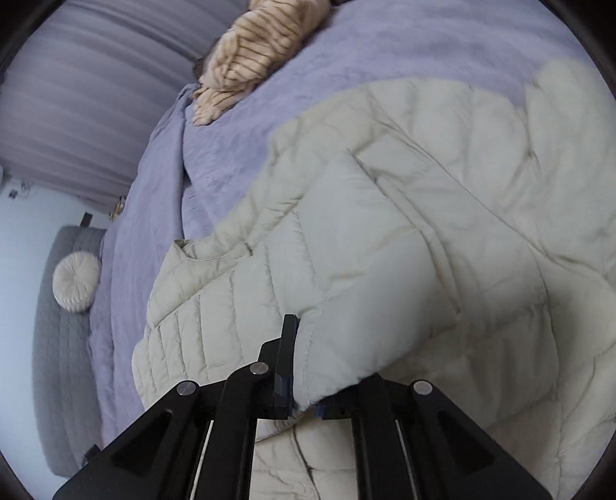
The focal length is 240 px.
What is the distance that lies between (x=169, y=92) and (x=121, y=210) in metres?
1.061

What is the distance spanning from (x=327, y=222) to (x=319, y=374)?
8.2 centimetres

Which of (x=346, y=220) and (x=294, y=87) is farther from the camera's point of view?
(x=294, y=87)

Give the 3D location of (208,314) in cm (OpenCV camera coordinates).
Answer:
(-7.4, 4.2, 17.4)

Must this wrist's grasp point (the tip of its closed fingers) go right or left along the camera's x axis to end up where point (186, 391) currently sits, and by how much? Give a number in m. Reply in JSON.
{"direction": "left", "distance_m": 0.040}

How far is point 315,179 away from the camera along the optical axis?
0.517ft

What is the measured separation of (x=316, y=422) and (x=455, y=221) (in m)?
0.131

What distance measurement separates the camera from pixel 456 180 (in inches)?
3.92

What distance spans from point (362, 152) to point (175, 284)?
0.224 metres

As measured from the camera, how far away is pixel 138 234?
1.572 ft

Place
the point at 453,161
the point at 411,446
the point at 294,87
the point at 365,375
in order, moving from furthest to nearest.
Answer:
the point at 294,87 > the point at 453,161 > the point at 365,375 > the point at 411,446

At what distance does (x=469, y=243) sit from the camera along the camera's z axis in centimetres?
8.9

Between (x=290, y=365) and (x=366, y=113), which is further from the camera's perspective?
(x=366, y=113)

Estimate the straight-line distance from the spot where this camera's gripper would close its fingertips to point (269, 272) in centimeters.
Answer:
4.5

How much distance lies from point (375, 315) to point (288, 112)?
0.238m

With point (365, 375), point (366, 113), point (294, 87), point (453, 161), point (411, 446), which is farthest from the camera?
point (294, 87)

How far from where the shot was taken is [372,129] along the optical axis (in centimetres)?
13.6

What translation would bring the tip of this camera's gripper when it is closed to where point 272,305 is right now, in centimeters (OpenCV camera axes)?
(-1.9, -0.9, 1.5)

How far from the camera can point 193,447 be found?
0.049 m

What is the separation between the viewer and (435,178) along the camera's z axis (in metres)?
0.108

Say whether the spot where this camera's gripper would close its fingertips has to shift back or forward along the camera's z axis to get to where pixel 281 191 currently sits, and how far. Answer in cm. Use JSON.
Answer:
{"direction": "forward", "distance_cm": 4.4}

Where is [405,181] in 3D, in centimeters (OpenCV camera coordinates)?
(5.8, -4.5, 11.9)

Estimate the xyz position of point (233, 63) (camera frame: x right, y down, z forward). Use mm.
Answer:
(-123, -354, 298)

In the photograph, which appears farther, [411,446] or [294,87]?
[294,87]

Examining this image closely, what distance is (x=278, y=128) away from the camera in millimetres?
180

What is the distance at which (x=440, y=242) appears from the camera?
0.099m

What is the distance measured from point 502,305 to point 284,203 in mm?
153
